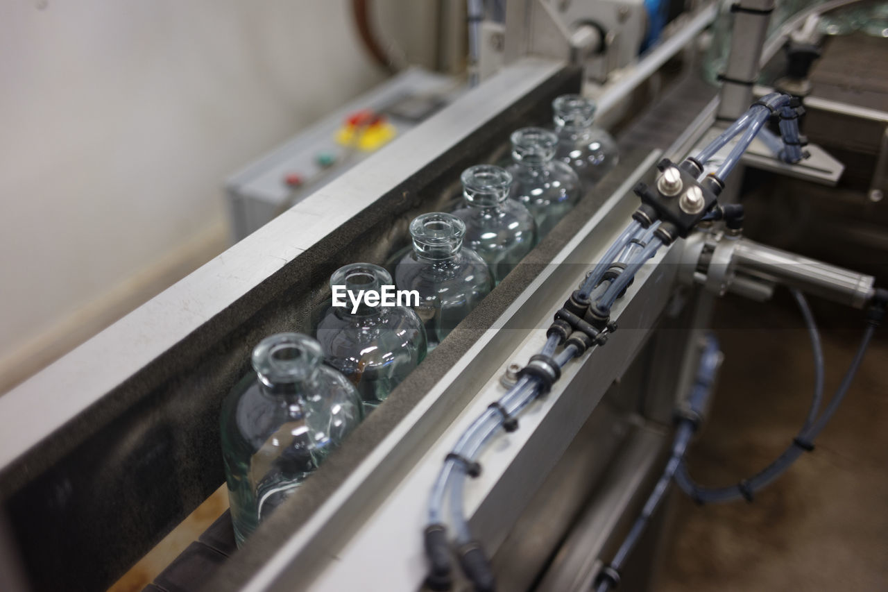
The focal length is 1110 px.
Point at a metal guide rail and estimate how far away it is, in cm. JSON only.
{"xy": [511, 468], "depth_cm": 73.4}
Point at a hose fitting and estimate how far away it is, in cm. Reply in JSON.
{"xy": [438, 558], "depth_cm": 66.4}
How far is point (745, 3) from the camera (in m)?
1.047
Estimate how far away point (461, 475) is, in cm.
71.3
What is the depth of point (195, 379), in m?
0.756
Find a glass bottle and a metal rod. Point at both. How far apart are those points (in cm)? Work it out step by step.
Glass bottle: at (281, 426), depth ≈ 72.5 cm
Metal rod: at (804, 274), depth ≈ 96.2 cm
Difference in the image plane ≈ 43.1 cm
Depth difference = 96.2 - 72.5 = 23.7 cm
Straight-line distance = √(difference in the image plane² + depth difference²) = √(43.1² + 23.7²) = 49.2 cm
